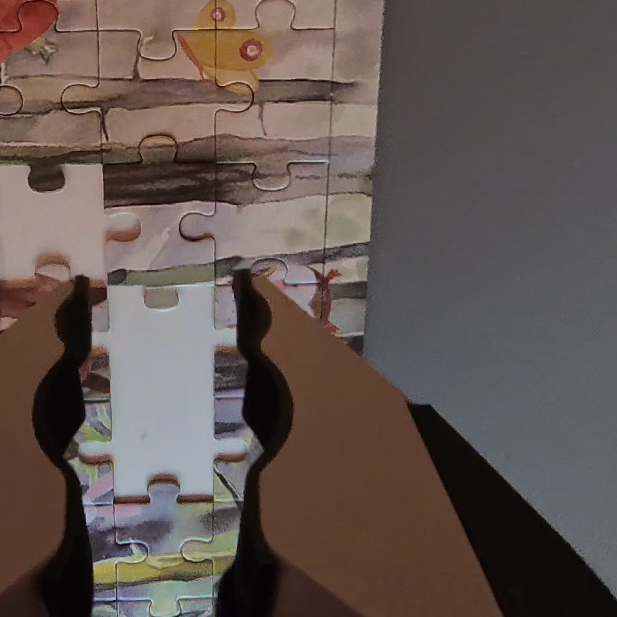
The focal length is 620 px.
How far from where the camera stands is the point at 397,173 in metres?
0.185

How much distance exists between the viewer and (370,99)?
17.9cm

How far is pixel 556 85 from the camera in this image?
0.624 feet

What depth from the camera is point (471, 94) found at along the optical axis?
0.607 ft

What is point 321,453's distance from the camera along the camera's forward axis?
88 millimetres

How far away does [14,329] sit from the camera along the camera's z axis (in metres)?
0.104
